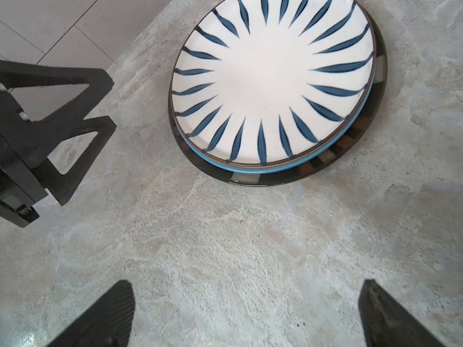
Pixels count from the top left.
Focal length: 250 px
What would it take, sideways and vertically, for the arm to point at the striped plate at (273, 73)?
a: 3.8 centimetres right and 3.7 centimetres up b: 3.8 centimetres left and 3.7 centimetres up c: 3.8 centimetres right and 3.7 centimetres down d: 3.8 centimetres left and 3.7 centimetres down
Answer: a
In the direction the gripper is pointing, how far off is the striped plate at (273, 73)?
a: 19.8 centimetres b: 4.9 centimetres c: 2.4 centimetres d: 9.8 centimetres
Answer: a
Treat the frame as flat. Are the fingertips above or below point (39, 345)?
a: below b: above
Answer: b
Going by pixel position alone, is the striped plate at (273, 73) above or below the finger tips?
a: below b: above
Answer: b
